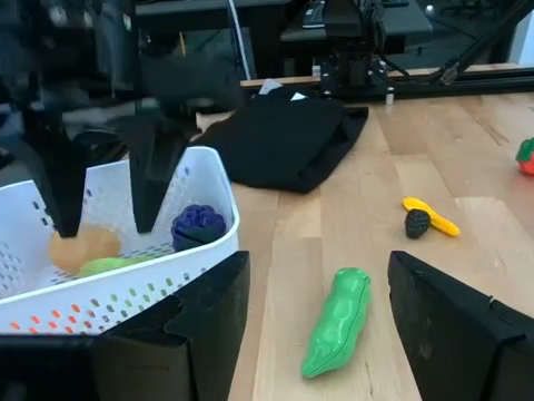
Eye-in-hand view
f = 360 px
The side of the gripper that the green pod @ <340, 323> is on is the right.
To face the green pod @ <340, 323> head-on, the arm should shift in its camera frame down.
Along the camera's viewing axis, the green pod @ <340, 323> is 23 centimetres out.
